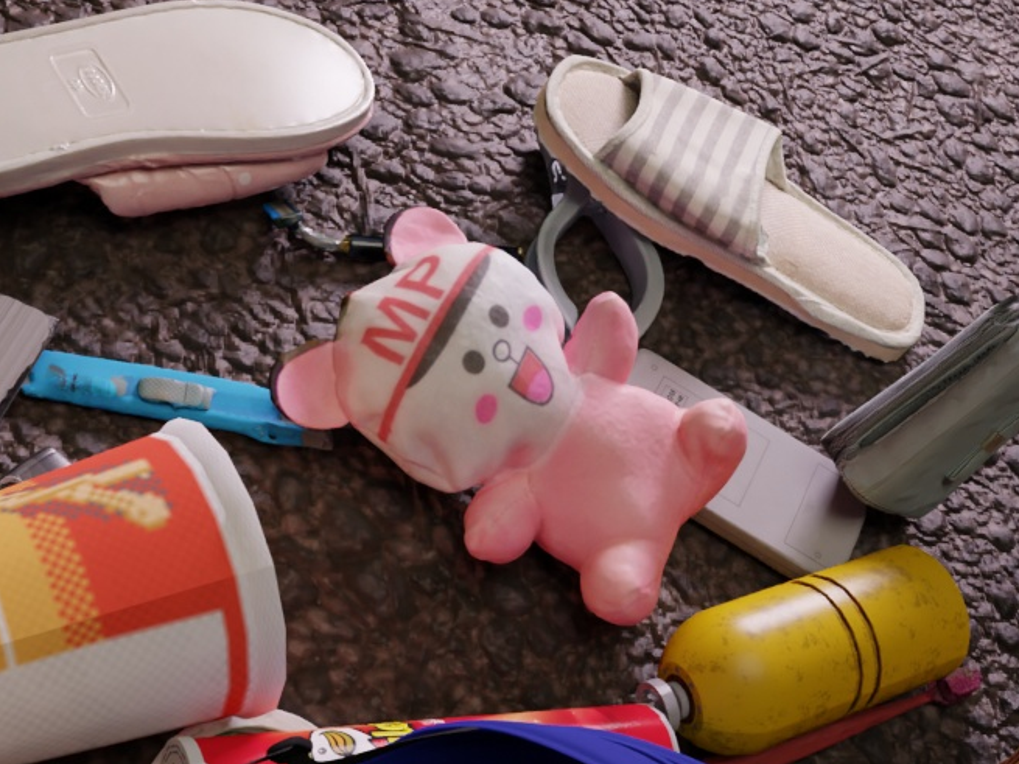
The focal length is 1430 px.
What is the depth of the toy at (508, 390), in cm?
69.0
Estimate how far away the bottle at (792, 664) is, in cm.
68.0
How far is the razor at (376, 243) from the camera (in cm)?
77.0
